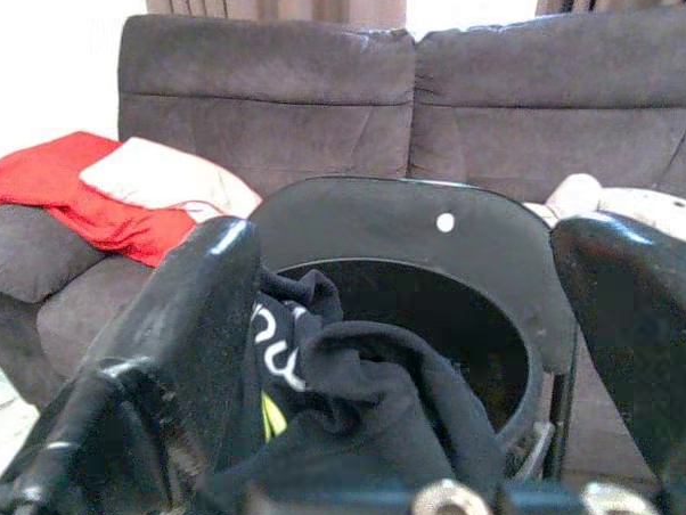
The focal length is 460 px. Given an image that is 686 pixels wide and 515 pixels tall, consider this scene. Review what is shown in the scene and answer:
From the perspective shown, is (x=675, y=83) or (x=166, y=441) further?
(x=675, y=83)

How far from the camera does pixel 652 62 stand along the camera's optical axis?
98.5 centimetres

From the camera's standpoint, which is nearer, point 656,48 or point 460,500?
point 460,500

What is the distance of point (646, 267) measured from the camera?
71 millimetres

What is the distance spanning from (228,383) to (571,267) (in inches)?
2.85

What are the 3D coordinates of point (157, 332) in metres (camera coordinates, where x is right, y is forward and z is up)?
(-0.025, 0.060, -0.010)

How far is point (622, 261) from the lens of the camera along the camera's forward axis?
0.077 meters

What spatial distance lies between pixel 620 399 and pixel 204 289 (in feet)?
0.247

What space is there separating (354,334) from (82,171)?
98.5cm

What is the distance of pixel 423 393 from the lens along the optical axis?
0.259 meters

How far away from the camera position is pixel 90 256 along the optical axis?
1.022 metres

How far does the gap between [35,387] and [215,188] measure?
647 mm

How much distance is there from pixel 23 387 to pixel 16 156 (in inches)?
22.04

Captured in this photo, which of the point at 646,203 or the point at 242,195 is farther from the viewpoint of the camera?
the point at 242,195

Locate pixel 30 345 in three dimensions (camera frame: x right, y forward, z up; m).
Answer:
(-0.701, 1.021, -0.198)

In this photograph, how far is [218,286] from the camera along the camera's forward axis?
2.89 inches

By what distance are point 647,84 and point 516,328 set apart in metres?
0.883

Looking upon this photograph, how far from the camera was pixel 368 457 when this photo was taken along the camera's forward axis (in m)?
0.240

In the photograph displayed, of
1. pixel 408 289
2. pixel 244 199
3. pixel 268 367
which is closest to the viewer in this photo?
pixel 268 367

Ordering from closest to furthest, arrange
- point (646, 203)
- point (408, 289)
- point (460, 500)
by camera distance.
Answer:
point (460, 500), point (408, 289), point (646, 203)

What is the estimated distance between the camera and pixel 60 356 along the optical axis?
0.974 meters

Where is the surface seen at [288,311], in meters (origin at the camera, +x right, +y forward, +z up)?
(-0.042, 0.349, -0.042)

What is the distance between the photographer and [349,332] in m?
0.267
